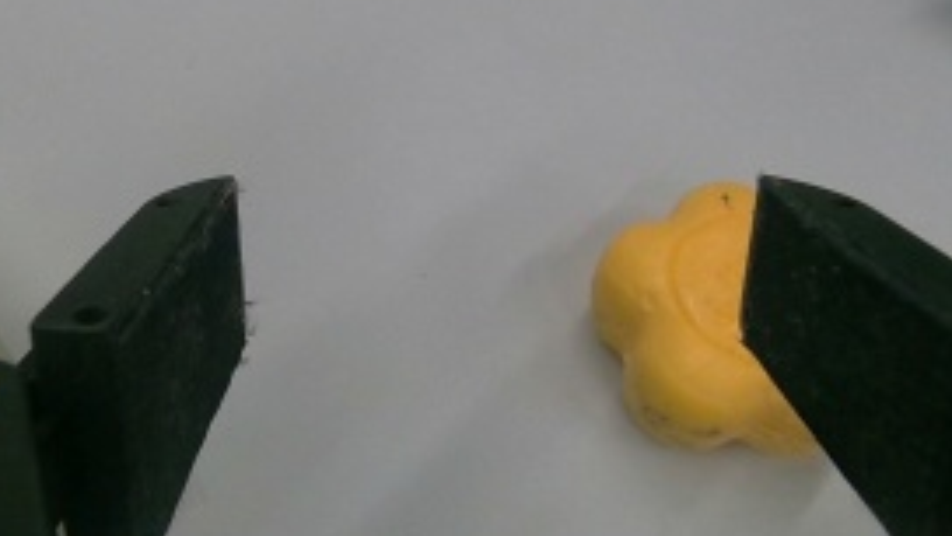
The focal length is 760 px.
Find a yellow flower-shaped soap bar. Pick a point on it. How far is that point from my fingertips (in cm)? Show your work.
Where the fingertips would meet: pixel (482, 226), depth ≈ 11.2 cm
Yellow flower-shaped soap bar: pixel (705, 401), depth ≈ 15.7 cm
Ahead = object depth - fingertip depth = 15.7 - 11.2 = 4.5 cm
Right of the fingertips ≈ 5.1 cm
Down from the fingertips ≈ 3.9 cm
Straight-line distance = sqrt(ahead^2 + right^2 + down^2) = sqrt(4.5^2 + 5.1^2 + 3.9^2) = 7.8 cm
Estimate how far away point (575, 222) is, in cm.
21.7
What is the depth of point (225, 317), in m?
0.092
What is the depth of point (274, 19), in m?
0.268
